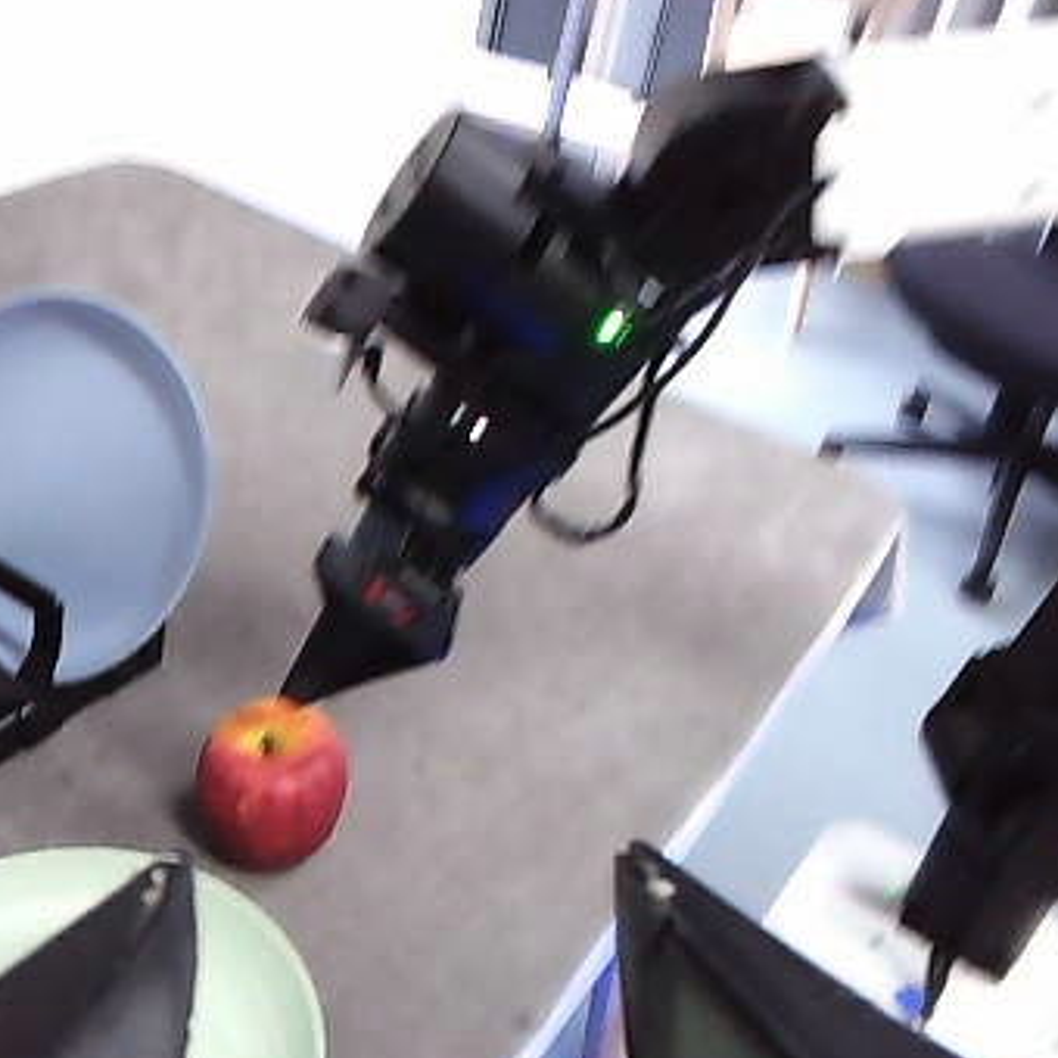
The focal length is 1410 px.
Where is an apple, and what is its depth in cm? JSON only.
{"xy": [272, 760], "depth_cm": 63.9}
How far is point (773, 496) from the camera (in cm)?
103.8
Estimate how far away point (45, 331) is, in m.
0.730
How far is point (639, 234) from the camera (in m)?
0.515
